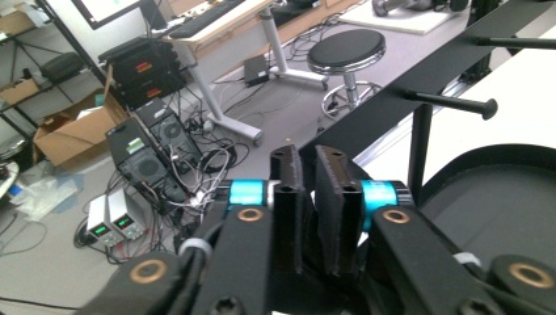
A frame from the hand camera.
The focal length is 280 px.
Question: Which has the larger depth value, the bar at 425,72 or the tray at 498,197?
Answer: The tray is the more distant one.

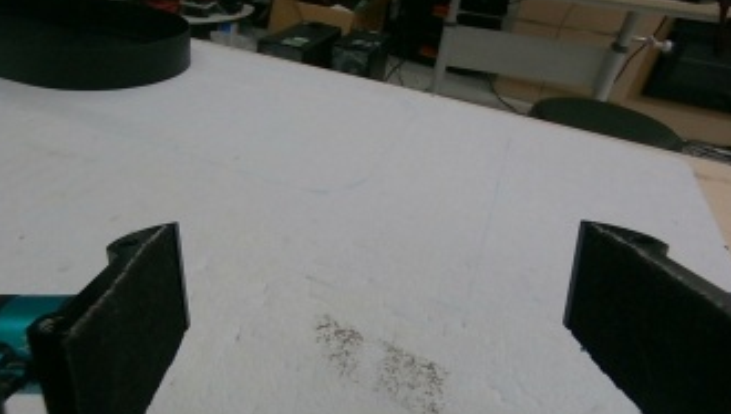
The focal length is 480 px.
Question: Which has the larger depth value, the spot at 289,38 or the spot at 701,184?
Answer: The spot at 289,38 is the more distant one.

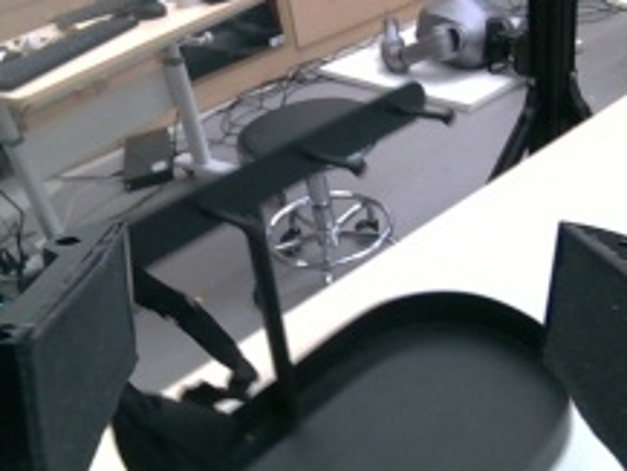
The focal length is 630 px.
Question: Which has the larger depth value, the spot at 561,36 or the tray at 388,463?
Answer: The spot at 561,36 is the more distant one.

